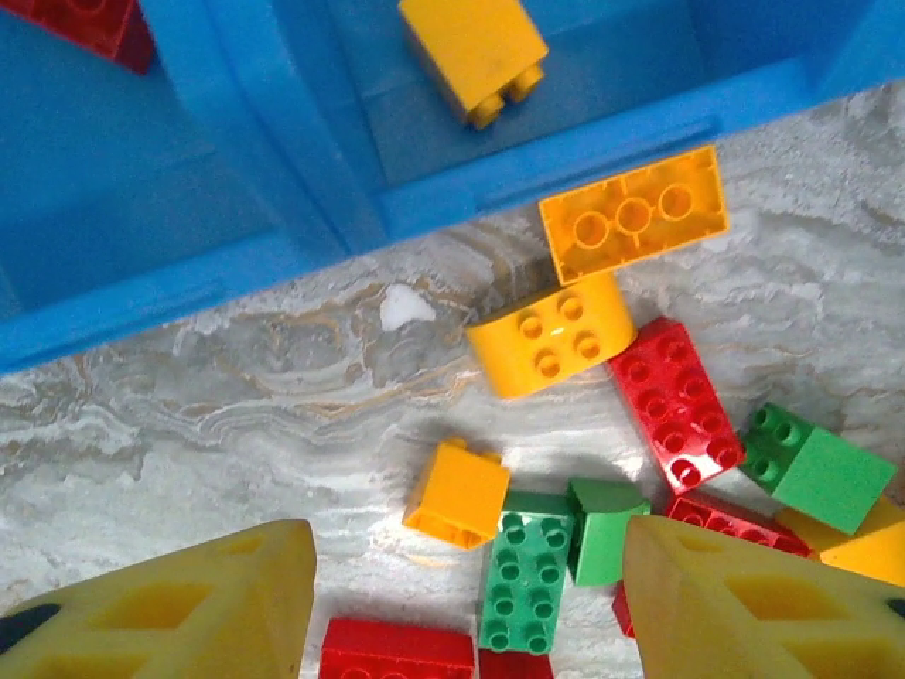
Discarding the one that sits lower in the picture, which of the green brick at (812, 470) or the orange-yellow brick at (642, 212) is kept?
the orange-yellow brick
Does dragging the green brick at (812, 470) leftward take it away from the middle of the image?
no
To retreat from the orange-yellow brick at (642, 212), should a gripper at the image's centre head right or left in the picture?
left
In a mirrored copy of this image, which would be further right, the yellow brick at (454, 508) or the green brick at (812, 470)?
the yellow brick
After exchanging the two side halves of this picture, would the left half contain the orange-yellow brick at (642, 212)?
yes
